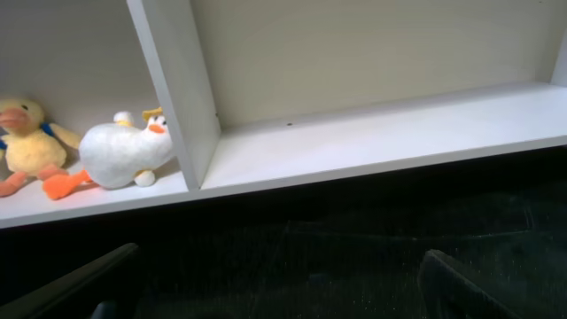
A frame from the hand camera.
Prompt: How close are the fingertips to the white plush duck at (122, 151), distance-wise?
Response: ~30.2 centimetres

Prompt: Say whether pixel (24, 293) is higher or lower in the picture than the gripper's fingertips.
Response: lower

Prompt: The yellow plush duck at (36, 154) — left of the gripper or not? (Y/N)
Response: Y

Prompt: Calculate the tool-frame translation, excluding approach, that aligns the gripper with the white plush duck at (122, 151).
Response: 18.9 centimetres left; 7.3 centimetres down

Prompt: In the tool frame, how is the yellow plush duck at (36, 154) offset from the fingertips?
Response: 34.1 centimetres left; 10.3 centimetres down; 27.2 centimetres forward

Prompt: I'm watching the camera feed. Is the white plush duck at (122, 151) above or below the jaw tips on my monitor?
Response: above

